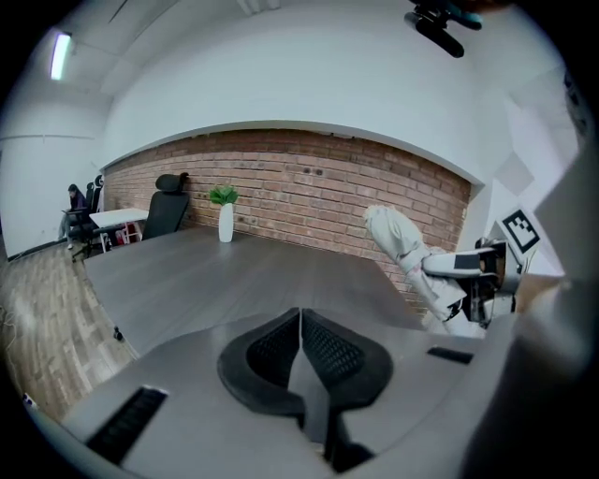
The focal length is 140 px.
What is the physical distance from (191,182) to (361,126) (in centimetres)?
120.7

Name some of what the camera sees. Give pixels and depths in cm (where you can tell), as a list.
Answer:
- black office chair (168, 206): 81.4 cm
- plant (226, 216): 66.2 cm
- umbrella (398, 238)

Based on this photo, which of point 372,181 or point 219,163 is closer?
point 372,181

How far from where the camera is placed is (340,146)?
700 mm

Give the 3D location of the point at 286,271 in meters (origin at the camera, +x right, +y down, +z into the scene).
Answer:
(-0.046, 0.125, 0.529)

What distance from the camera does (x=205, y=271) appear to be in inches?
16.55

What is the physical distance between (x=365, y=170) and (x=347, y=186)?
0.458 feet

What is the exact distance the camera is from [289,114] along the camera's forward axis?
1.910ft

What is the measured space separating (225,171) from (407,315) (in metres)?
1.207

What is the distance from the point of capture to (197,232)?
0.763m

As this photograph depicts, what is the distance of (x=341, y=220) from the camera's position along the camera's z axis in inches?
31.26

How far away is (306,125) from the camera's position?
624 mm

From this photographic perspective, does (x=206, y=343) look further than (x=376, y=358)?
Yes

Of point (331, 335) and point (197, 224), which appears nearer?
point (331, 335)

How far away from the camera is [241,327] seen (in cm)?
25.2

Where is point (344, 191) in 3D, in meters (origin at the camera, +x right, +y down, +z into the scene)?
(0.260, -0.271, 0.754)

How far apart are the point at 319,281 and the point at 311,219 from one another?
421 mm

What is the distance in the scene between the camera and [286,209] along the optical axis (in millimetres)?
833
